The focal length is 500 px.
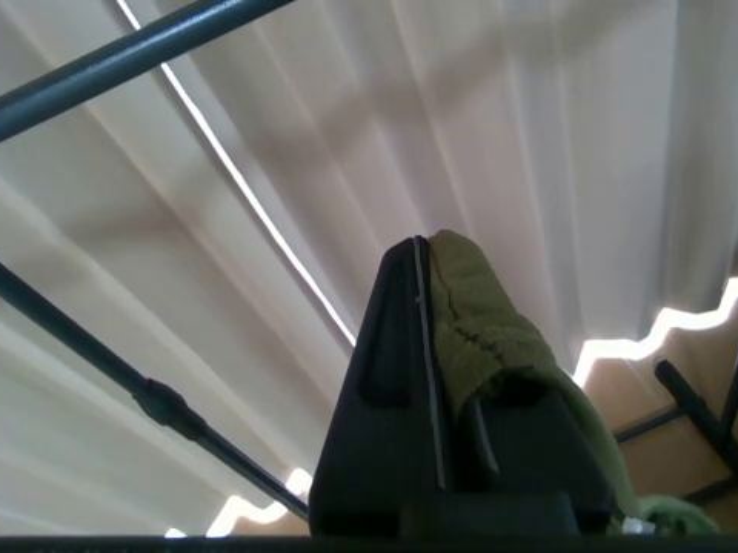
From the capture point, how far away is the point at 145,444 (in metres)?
1.028

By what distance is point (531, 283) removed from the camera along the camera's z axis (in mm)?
930

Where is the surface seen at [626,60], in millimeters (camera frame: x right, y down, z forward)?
(359, -302, 677)

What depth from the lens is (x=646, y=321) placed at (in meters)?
1.100

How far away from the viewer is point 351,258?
80.8 centimetres

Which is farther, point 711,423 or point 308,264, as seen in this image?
point 711,423

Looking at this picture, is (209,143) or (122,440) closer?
(209,143)

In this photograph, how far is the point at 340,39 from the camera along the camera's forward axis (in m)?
0.588

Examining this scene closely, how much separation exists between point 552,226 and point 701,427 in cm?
56.5

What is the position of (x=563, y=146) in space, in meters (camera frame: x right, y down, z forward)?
(0.299, -0.200, 0.753)

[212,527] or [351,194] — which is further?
[212,527]

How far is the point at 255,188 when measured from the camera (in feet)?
2.243

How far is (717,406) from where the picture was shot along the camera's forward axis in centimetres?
101.4

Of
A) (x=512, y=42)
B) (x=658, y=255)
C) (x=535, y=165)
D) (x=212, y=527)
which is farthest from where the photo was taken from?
(x=212, y=527)

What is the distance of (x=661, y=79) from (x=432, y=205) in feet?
1.233

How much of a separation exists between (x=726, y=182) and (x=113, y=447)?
1.259 metres

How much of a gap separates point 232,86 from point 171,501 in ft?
3.208

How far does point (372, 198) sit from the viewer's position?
0.745 meters

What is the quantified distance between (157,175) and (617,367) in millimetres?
1049

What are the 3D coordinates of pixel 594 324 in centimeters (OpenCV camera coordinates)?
(50.1, 10.8, 108.6)

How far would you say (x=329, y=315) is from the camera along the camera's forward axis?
2.872 ft

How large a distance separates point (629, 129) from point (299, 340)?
65.3 cm

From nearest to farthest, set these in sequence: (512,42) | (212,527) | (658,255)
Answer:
1. (512,42)
2. (658,255)
3. (212,527)
